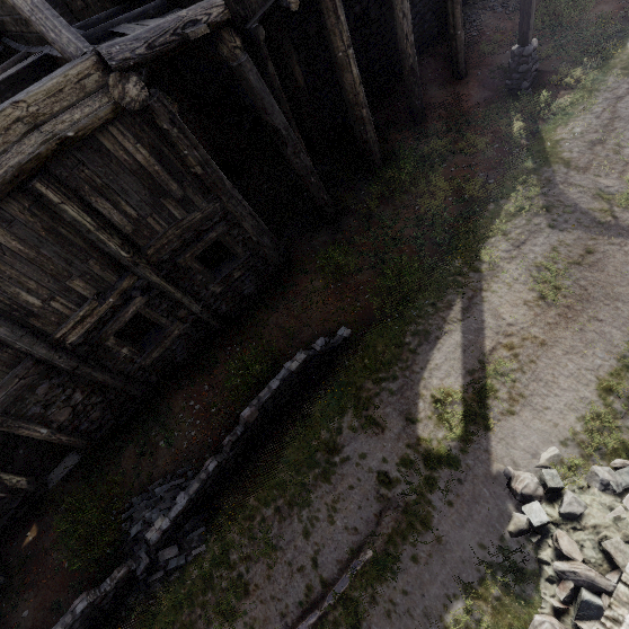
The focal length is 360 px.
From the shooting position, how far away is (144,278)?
25.9 feet

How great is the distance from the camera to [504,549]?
5.20 meters

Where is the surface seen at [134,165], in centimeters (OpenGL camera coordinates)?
(-335, 278, -691)

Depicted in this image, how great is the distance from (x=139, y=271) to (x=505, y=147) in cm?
1011

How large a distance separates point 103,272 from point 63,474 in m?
5.18

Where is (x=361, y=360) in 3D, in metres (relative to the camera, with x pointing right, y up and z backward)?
(1.04, -1.02, -7.92)

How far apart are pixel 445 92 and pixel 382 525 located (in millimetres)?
13395

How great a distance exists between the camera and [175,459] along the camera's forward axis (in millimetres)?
8065

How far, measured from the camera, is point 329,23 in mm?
8608

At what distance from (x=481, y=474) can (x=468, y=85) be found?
41.2 ft

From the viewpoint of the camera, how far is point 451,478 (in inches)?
234

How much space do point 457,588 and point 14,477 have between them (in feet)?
30.6

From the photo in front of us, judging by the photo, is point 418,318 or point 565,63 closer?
point 418,318

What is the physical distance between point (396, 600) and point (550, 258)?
717 cm

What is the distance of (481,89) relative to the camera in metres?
12.0

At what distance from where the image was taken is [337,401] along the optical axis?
24.7 ft

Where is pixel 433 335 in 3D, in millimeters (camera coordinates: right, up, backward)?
(2515, -447, -7552)

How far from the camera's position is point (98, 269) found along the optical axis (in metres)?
7.32

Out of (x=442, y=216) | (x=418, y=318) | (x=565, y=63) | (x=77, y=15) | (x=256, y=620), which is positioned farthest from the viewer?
(x=77, y=15)

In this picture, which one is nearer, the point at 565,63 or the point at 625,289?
the point at 625,289

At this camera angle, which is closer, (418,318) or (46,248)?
(46,248)

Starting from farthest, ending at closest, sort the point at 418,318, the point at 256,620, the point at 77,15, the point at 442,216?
the point at 77,15 > the point at 442,216 > the point at 418,318 > the point at 256,620

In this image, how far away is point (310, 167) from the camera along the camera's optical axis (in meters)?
9.30
